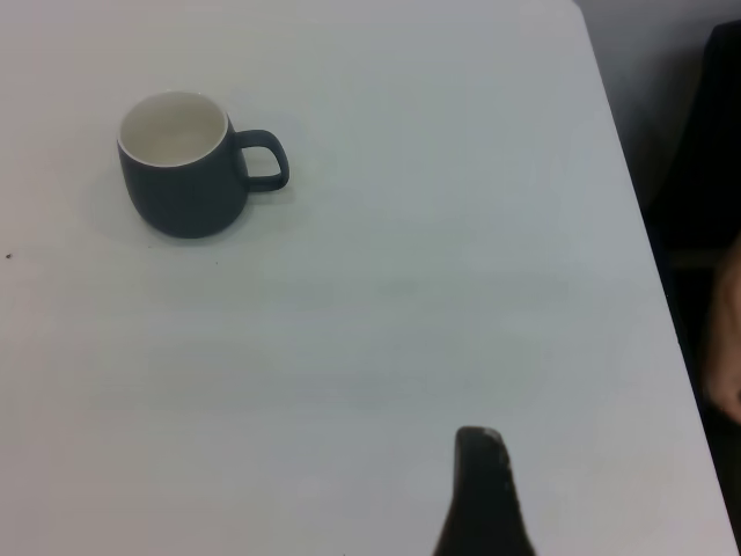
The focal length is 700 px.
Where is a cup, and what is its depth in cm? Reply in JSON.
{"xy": [189, 182], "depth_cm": 52.5}
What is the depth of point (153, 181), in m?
0.524
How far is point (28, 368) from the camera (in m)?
0.516
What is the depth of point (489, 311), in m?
0.547
